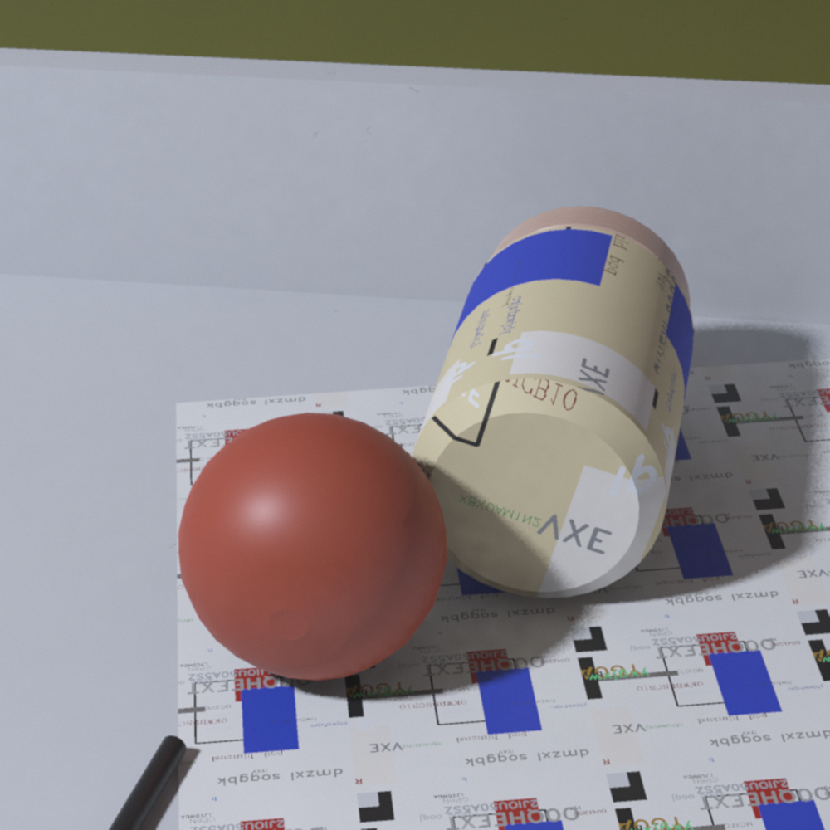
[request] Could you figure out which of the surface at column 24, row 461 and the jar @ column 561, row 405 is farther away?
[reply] surface at column 24, row 461
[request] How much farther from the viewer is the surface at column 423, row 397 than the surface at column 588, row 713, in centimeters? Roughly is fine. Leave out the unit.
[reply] 13
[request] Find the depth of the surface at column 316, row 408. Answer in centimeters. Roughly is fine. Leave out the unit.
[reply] 69
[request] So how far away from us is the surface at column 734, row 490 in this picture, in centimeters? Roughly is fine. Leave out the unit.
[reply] 65
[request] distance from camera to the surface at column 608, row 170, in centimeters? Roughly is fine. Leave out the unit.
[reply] 71
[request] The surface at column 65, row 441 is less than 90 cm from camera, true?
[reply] yes
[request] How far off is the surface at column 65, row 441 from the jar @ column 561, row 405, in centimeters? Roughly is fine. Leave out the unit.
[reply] 17
